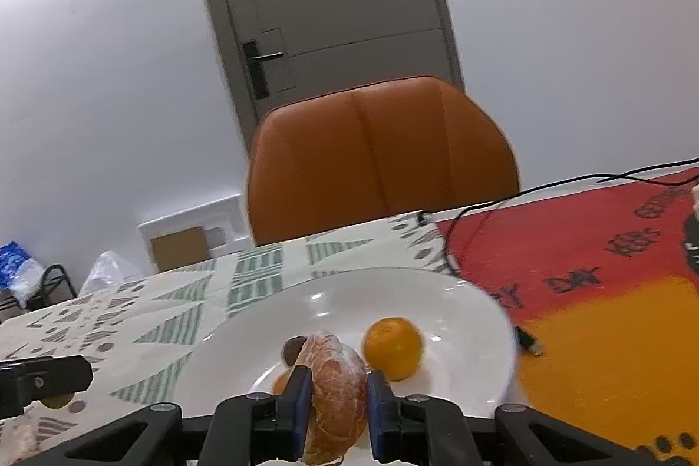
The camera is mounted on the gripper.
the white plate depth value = 0.262 metres.
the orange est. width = 0.038 metres.
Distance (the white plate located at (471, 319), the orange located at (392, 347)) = 0.054 metres.
